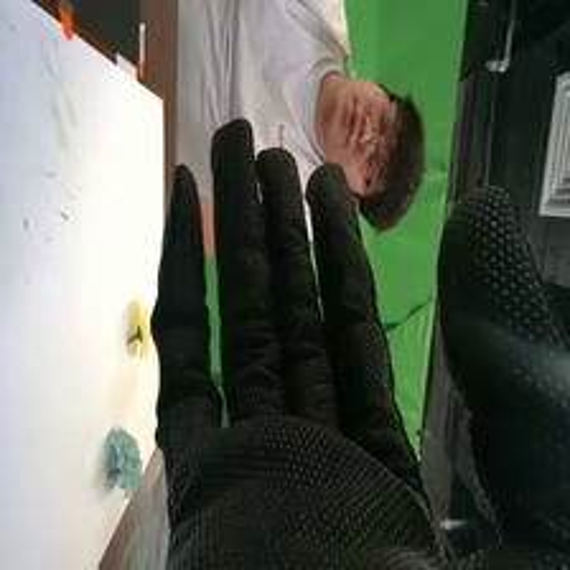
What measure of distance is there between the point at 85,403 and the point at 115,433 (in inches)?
2.26

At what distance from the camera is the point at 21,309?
0.196 metres

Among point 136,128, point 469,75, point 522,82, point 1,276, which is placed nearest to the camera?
point 1,276

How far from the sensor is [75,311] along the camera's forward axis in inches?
9.77

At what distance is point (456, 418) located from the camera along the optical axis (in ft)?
7.552

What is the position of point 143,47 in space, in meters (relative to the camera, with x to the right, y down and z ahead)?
(-0.174, -0.161, 0.345)

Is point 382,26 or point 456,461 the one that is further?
point 456,461

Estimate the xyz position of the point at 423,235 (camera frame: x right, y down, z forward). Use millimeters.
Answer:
(656, -130, 1383)

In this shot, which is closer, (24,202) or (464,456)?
(24,202)

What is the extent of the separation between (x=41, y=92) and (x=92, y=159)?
5.9cm

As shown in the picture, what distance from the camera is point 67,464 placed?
0.248 metres

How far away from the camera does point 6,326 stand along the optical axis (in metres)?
0.186

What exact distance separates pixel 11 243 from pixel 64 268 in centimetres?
4.8

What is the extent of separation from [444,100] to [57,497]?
1.535 metres

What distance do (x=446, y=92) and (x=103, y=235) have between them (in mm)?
1465

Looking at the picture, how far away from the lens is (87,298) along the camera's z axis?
10.42 inches

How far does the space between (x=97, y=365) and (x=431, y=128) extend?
1428 mm

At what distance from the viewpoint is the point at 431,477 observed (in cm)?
261.4

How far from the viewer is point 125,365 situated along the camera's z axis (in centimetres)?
33.9

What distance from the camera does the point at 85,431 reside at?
0.269 m

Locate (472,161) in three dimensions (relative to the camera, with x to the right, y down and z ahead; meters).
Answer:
(1.515, -0.563, 2.346)

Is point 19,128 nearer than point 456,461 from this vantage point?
Yes

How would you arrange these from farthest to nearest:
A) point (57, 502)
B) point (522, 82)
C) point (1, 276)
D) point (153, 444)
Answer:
point (522, 82) > point (153, 444) > point (57, 502) > point (1, 276)
